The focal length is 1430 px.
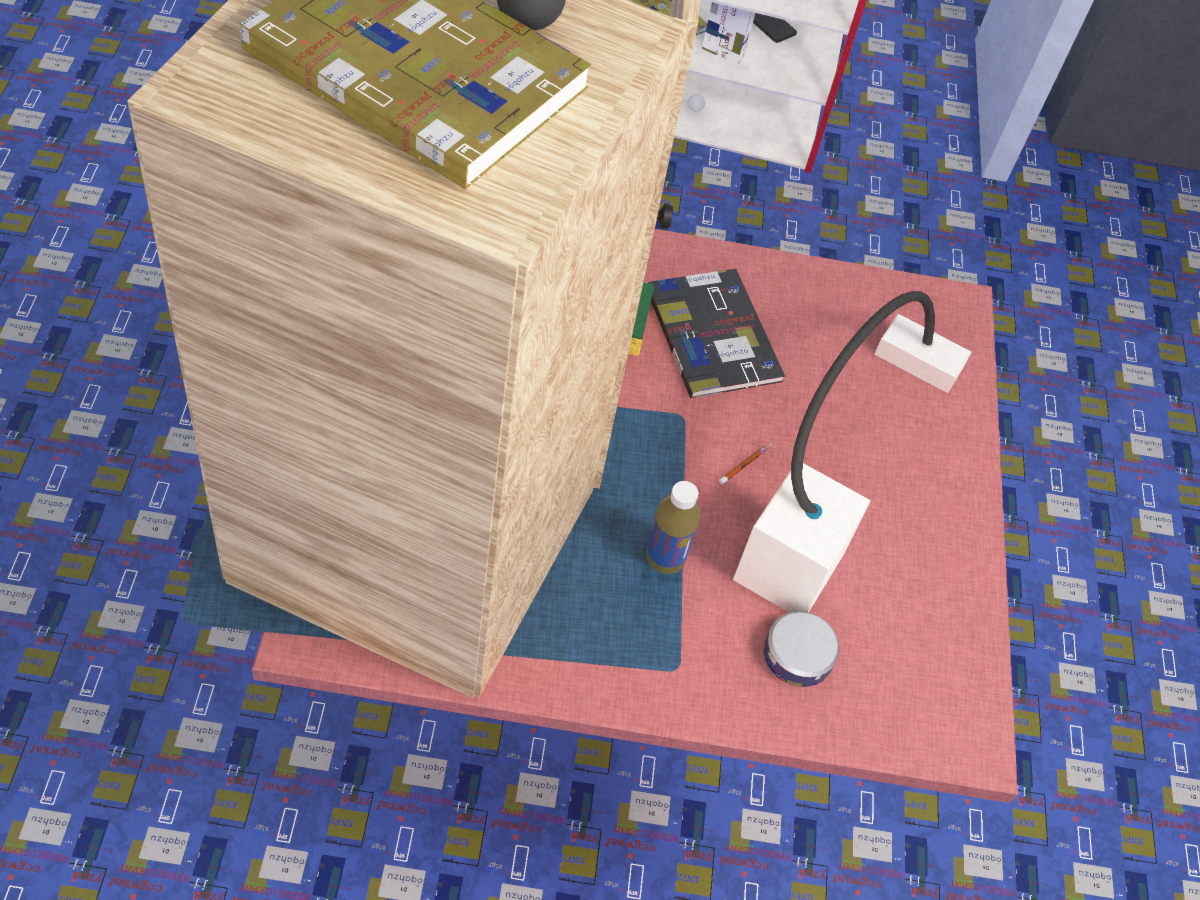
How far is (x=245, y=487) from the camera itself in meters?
1.452

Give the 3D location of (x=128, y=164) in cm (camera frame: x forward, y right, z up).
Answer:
(315.3, -104.1, 63.0)

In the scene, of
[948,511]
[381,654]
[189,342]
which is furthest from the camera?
[948,511]

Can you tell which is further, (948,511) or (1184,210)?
(1184,210)

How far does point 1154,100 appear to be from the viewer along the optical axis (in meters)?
3.400

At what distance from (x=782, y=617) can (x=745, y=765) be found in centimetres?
91.1

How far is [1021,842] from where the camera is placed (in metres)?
2.488

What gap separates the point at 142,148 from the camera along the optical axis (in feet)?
3.604

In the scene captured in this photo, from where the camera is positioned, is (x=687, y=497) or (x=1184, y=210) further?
(x=1184, y=210)

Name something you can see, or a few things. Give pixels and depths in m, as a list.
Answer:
- bottle (674, 529): 1.647 m
- can (801, 649): 1.651 m

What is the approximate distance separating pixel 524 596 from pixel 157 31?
234.7 centimetres

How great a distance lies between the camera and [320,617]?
161.5 centimetres

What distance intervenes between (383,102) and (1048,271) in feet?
8.317

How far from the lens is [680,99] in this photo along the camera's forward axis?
1.270 meters

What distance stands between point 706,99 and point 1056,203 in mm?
879

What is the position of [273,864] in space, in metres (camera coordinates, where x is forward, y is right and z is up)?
(2.316, -0.529, -0.672)

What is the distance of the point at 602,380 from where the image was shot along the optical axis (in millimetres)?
1519

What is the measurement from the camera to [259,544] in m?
1.538
